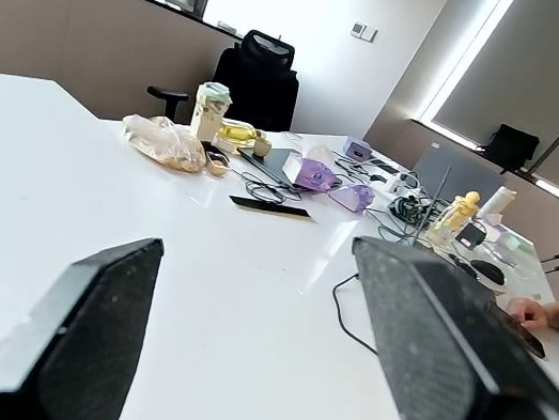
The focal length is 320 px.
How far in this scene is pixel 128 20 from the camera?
1388mm

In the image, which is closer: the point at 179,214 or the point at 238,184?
the point at 179,214

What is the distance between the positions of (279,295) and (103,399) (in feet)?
1.42

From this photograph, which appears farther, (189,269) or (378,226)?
(378,226)

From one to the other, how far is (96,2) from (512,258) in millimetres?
1806

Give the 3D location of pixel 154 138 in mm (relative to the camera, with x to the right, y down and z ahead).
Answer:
(-265, -151, 689)

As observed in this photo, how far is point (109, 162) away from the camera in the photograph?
0.59 m

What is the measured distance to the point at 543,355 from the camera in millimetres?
667

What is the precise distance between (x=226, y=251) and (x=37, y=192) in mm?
278

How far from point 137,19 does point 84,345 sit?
66.50 inches

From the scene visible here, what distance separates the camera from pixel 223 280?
461 mm

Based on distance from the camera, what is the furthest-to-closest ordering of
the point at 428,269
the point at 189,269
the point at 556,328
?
1. the point at 556,328
2. the point at 189,269
3. the point at 428,269

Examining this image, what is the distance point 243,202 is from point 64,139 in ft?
1.14

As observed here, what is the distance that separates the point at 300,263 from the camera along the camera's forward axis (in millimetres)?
587

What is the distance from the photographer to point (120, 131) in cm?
71.5

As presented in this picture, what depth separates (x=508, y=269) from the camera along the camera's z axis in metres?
1.04

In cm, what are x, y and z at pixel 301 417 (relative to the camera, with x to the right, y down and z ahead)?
(2.4, 22.3, 34.0)

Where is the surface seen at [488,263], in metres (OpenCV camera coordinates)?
(0.616, 0.159, 0.970)

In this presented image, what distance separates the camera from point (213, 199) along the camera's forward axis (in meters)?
0.65

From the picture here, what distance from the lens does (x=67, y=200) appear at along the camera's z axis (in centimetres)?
46.3

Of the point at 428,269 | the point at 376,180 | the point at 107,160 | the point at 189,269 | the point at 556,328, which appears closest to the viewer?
the point at 428,269

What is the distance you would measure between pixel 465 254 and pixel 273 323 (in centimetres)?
78.1

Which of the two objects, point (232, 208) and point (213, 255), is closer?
point (213, 255)
